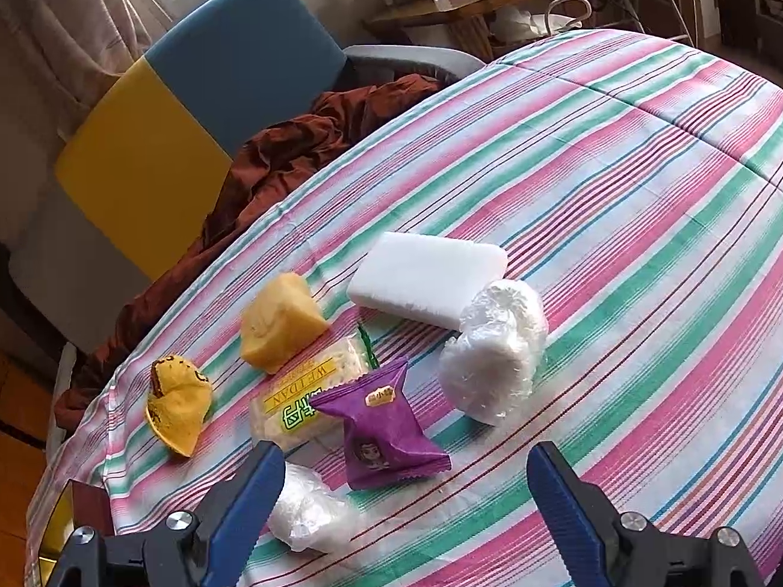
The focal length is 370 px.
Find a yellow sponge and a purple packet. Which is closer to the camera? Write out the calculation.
Yellow sponge: at (284, 320), depth ≈ 24.4 cm
Purple packet: at (387, 447), depth ≈ 17.0 cm
Comparison: 17.0 < 24.4
Closer: purple packet
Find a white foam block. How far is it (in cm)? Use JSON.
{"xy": [411, 276], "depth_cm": 23.2}
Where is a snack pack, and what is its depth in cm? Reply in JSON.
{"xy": [284, 417], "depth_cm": 22.0}
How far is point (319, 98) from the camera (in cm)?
56.8
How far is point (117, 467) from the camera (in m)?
0.322
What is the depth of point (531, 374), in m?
0.169
